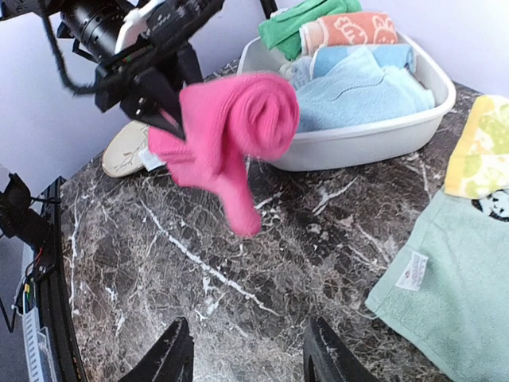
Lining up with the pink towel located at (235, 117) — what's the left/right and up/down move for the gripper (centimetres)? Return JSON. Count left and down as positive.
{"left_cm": 0.7, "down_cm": -5.9}

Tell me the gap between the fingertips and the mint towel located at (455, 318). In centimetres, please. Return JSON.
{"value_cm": 20.1}

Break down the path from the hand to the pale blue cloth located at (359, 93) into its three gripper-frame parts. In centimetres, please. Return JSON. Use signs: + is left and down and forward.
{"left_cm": -12.0, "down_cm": -6.9, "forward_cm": 22.1}

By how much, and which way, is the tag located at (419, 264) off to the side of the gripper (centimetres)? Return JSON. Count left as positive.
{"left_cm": -14.0}

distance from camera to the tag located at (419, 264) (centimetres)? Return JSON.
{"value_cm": 18.7}

